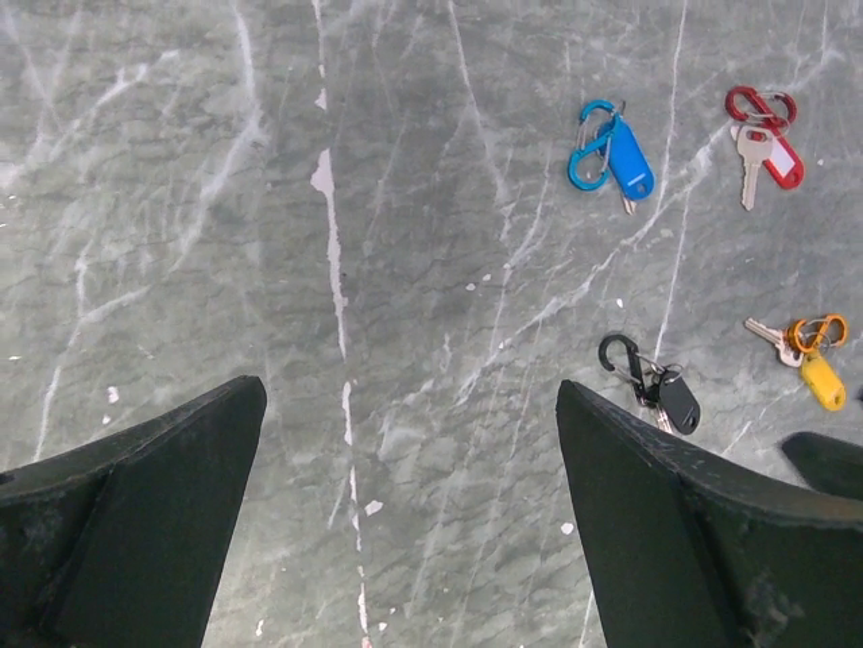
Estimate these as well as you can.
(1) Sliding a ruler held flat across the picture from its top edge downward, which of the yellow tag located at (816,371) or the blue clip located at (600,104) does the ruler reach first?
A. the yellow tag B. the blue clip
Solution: B.
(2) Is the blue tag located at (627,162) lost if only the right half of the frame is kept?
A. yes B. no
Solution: B.
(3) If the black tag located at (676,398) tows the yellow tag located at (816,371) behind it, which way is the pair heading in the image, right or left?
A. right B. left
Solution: B.
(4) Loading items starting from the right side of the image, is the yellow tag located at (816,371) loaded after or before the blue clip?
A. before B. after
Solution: A.
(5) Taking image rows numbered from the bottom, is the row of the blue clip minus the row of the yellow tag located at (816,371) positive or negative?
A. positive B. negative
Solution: A.
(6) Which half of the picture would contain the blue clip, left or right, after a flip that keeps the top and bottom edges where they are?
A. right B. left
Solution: B.
